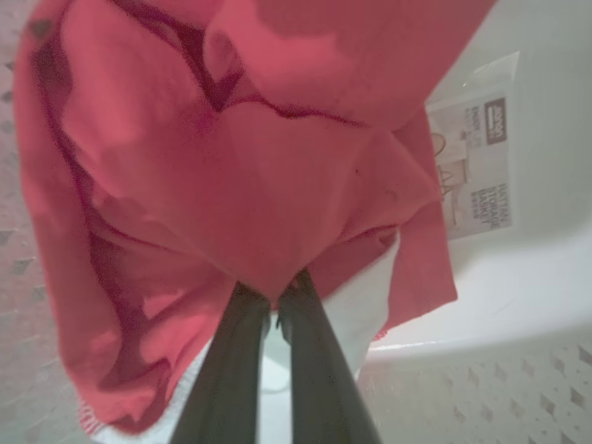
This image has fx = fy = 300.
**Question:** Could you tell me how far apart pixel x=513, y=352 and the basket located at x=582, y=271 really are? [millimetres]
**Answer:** 54

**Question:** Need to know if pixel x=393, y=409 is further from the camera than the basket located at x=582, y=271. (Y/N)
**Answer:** Y

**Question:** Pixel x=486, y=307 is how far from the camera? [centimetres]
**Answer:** 15.7

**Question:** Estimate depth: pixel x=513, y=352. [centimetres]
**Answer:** 16.1

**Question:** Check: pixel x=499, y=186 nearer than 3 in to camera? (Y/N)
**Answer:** N

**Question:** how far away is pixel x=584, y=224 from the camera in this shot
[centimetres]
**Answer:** 13.0

